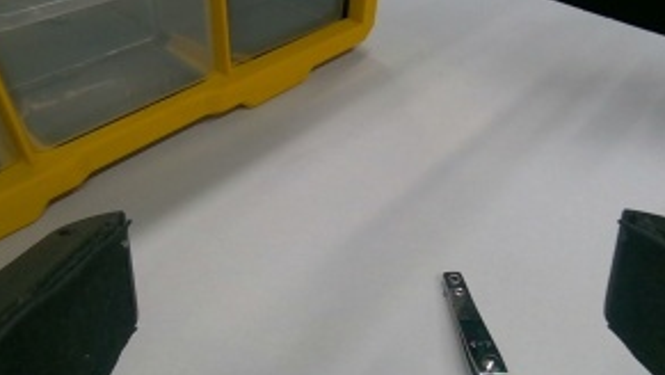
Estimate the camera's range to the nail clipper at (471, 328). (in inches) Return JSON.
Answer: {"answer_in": 8.0}
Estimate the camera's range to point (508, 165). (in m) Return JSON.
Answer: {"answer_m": 0.298}
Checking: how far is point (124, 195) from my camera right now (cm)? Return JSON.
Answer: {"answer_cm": 25.2}
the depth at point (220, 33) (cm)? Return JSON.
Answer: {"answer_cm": 28.1}
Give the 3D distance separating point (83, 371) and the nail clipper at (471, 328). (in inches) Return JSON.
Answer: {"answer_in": 6.5}
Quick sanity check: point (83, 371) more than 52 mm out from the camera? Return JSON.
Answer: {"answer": true}
